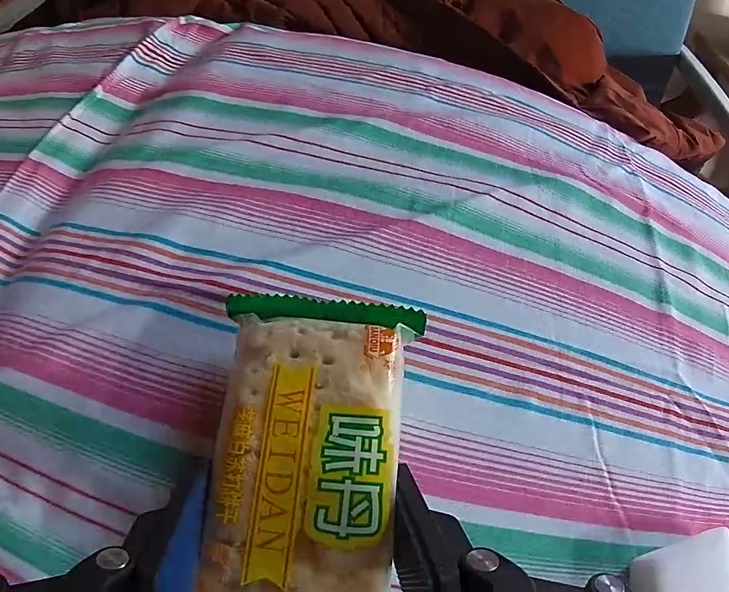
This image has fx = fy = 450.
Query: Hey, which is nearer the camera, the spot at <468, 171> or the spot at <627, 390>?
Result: the spot at <627, 390>
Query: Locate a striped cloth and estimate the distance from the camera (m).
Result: <513, 257>, 0.194m
